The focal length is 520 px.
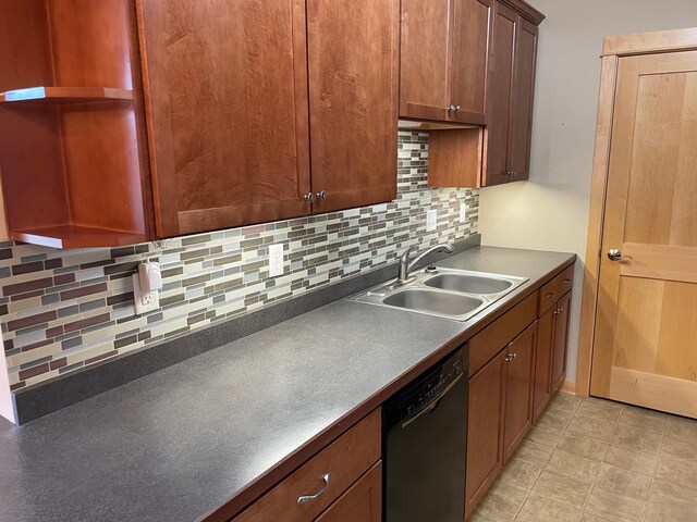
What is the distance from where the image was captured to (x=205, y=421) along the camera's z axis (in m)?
1.23

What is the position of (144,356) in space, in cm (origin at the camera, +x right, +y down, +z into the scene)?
(-57, 27, 147)

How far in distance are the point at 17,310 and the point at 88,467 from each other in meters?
0.41

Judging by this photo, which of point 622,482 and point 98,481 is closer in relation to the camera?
point 98,481

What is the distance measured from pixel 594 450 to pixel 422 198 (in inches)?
61.9

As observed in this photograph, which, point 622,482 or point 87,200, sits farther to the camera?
point 622,482

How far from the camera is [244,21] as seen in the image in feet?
4.13

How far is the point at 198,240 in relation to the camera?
1.60 m

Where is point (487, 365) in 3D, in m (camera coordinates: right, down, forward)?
(0.54, 0.41, 2.05)

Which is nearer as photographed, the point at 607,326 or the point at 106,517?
the point at 106,517

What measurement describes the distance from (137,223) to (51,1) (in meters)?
0.54

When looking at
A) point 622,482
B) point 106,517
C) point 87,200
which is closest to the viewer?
point 106,517

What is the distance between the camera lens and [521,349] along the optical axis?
240 cm

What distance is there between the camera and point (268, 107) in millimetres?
1348

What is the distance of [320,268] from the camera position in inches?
84.1

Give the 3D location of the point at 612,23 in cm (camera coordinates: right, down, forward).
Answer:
(141, -127, 281)

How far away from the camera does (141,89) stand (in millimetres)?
1064

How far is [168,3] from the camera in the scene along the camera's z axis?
3.55 feet

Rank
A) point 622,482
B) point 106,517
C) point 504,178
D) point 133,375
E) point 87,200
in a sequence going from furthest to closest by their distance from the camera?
point 504,178 > point 622,482 > point 133,375 > point 87,200 > point 106,517

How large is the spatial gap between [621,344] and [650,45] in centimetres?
166

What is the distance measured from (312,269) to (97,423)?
40.5 inches

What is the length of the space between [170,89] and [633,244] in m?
2.73

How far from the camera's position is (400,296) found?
2.38 m
